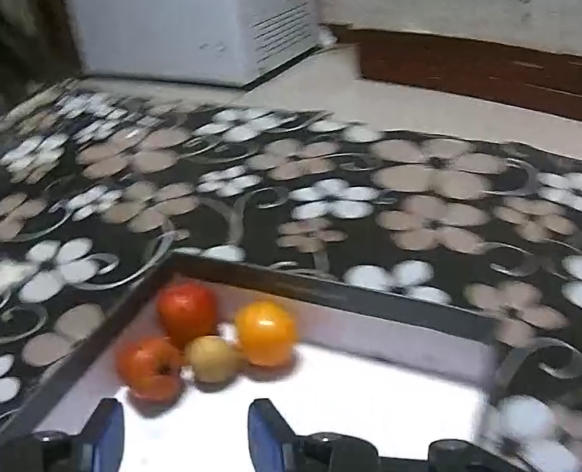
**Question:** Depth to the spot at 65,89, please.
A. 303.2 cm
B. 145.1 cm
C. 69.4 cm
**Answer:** C.

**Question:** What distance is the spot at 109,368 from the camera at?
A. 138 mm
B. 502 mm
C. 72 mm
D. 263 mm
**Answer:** D.

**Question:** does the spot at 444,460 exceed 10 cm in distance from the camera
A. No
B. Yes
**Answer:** A.

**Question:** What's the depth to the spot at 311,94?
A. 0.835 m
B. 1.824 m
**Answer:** B.

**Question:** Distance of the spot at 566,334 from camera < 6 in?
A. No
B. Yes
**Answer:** A.

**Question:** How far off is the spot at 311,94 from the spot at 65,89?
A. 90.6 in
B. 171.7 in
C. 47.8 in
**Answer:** C.

